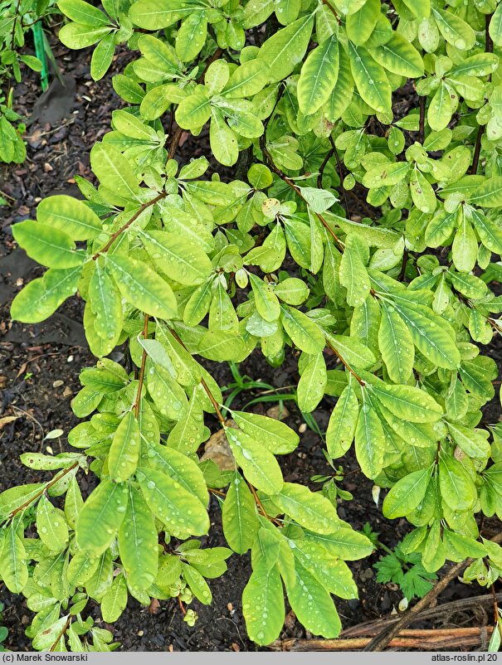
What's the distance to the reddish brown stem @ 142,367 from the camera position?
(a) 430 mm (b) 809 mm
a

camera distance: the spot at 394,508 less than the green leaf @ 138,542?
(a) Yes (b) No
b

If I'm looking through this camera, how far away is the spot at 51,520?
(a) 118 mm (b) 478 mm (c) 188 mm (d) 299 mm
b

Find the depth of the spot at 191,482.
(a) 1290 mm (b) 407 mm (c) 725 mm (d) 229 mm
b

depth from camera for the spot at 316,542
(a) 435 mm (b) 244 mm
a

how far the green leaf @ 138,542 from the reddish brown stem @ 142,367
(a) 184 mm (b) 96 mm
b

